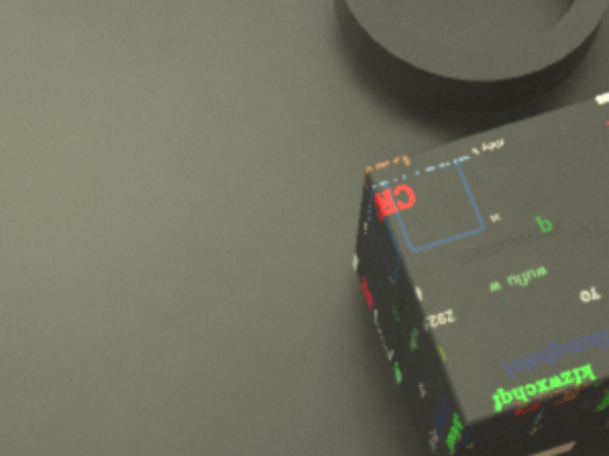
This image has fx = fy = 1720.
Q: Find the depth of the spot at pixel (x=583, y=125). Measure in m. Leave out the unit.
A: 0.506
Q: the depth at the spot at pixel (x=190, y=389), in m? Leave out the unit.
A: 0.558
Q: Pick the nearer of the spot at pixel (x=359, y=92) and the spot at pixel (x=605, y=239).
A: spot at pixel (x=605, y=239)
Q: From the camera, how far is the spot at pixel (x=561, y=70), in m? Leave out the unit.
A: 0.589
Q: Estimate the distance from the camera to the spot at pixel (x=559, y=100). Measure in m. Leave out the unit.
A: 0.599
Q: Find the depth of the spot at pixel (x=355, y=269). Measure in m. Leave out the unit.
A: 0.574
